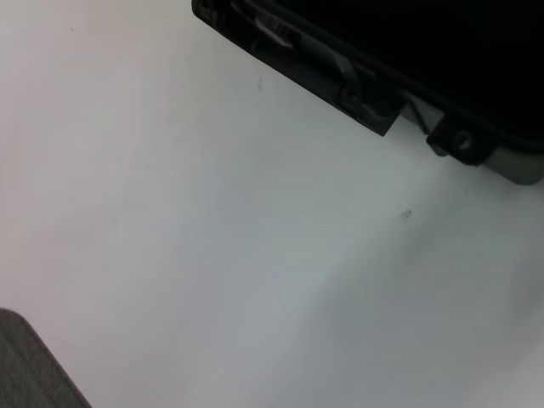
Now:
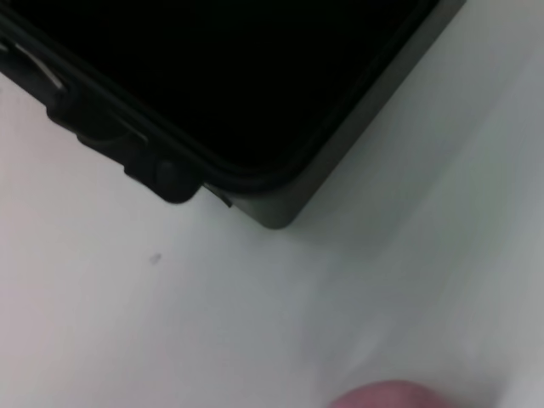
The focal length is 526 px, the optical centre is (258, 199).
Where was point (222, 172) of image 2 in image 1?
[516, 136]
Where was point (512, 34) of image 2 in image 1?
out of view
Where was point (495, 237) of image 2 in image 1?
out of view
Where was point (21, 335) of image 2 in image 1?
[295, 278]
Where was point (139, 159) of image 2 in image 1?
[438, 130]
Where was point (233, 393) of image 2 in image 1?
[487, 332]
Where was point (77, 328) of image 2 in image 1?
[341, 273]
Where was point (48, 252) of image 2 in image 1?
[312, 211]
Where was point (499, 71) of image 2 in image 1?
out of view
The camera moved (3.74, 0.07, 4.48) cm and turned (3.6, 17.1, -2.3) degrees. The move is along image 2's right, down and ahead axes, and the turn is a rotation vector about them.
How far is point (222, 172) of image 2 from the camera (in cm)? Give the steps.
Match in image 1: (516, 136)
Lens distortion: small
Without the rotation = (516, 136) rotated by (-3.6, -17.1, 2.3) degrees = (342, 180)
Disparity in x = 342 - 222 = 120 px
Pixels from centre = 342 - 258 = 84 px
Depth = (focal length × move right - pixels from centre × move ahead) / disparity = (526 × 3.74 - 84 × 4.48) / 120 = (1967.24 - 376.32) / 120 = 1590.92 / 120 = 13.3 cm
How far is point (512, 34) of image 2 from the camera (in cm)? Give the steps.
Match in image 1: out of view, so can't triangulate
Estimated depth ≈ 23.9 cm
